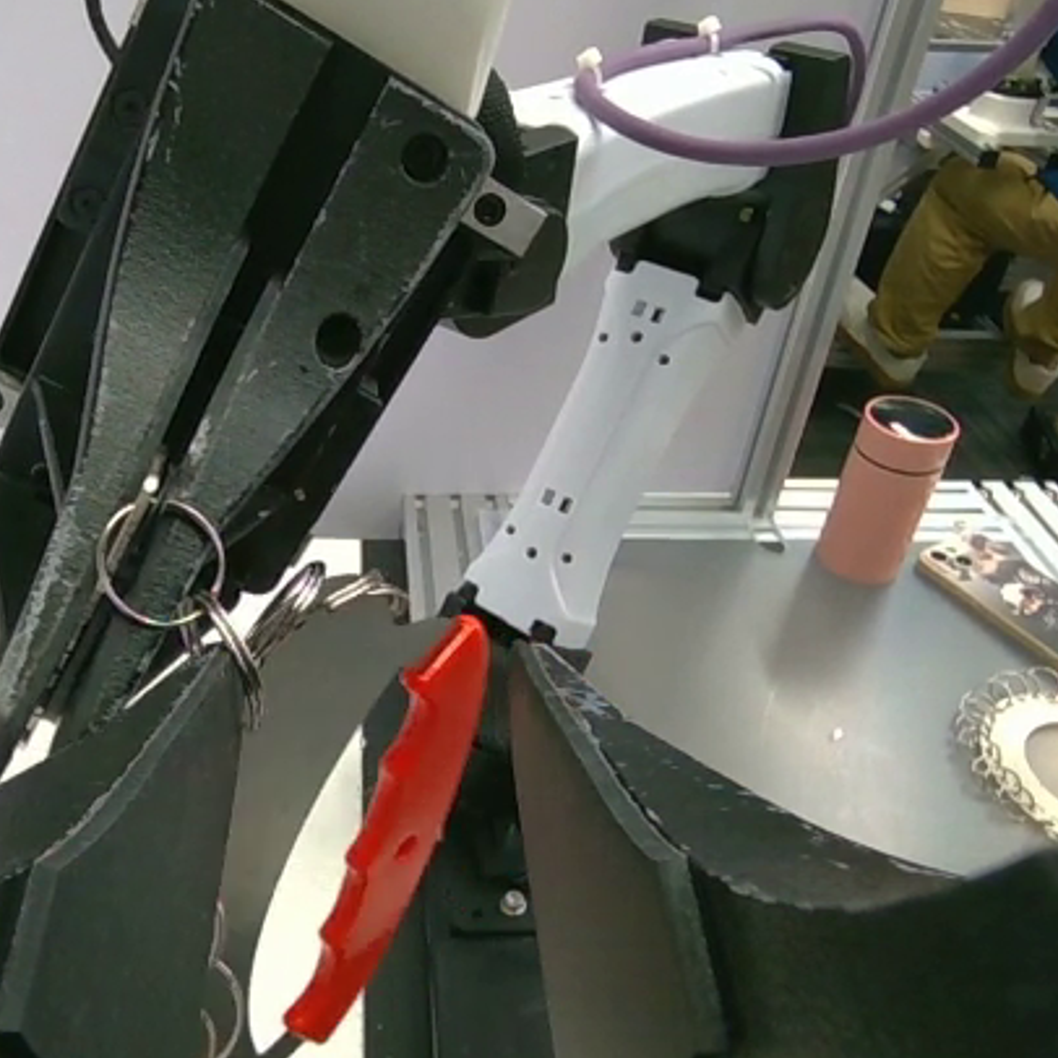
**Question:** Turn this photo 90° to the right: does the pink tumbler at pixel 908,439 end up below or above the red grip at pixel 420,772?
**Answer:** below

**Question:** If the camera image is displayed rotated a half-turn, which side, right or left, would the red grip at pixel 420,772 be on relative to the phone at pixel 983,571?
**Answer:** right

**Question:** Moving straight at a fixed speed, which of the red grip at pixel 420,772 or the phone at pixel 983,571 would take the camera more seconds to touch?
**Answer:** the phone

**Question:** Is it false that the phone at pixel 983,571 sits right of the photo's centre?
**Answer:** no

**Question:** Which side of the image, right or left, is farther from the pink tumbler at pixel 908,439?
**Answer:** left

